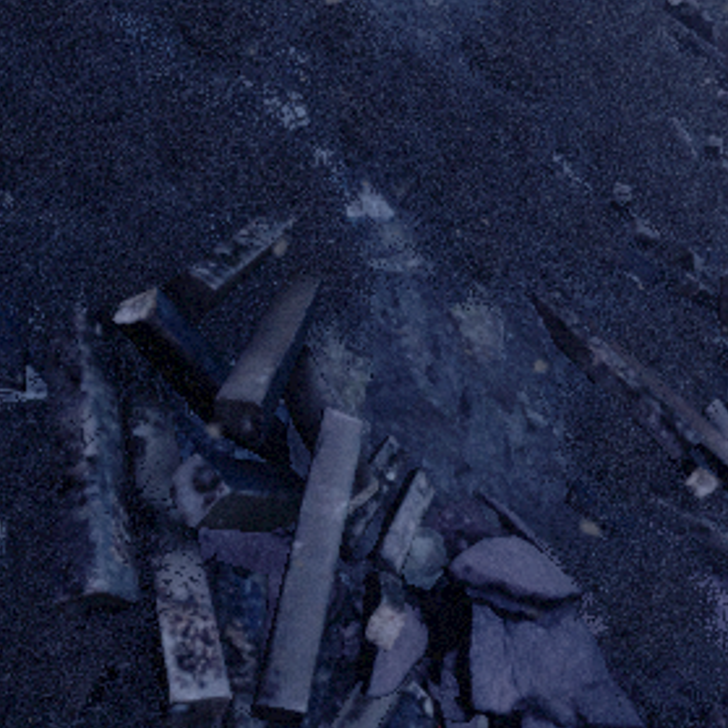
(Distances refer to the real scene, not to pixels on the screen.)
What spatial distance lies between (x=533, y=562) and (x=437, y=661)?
750 millimetres

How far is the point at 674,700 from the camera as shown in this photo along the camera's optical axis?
439 cm

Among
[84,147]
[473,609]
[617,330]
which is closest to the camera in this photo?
[84,147]

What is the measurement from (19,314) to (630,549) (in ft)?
12.0

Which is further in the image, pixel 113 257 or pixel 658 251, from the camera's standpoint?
pixel 658 251

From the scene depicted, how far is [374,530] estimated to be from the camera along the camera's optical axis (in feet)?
13.1

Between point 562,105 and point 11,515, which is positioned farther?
point 562,105

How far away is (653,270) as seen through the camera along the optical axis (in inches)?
283

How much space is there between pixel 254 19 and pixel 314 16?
39 cm

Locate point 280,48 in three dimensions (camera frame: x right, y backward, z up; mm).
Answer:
(-514, -5325, 1967)

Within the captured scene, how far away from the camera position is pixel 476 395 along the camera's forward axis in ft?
16.3

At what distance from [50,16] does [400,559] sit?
9.98 ft

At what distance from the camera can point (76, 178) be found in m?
3.50

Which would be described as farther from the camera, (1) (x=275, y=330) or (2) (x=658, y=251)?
(2) (x=658, y=251)

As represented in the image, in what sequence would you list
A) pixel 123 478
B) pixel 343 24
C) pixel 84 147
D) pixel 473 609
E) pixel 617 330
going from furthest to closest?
pixel 617 330 > pixel 343 24 > pixel 473 609 > pixel 84 147 > pixel 123 478

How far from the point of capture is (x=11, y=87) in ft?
11.8

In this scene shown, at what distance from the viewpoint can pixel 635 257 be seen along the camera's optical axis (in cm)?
711

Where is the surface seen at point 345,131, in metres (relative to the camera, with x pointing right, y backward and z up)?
(-0.11, -5.33, 1.45)

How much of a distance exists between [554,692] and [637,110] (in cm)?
667

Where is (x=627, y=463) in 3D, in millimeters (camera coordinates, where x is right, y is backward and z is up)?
(1704, -5309, -646)

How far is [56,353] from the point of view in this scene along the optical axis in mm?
3203

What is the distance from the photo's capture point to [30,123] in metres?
3.37

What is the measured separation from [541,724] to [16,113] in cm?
357
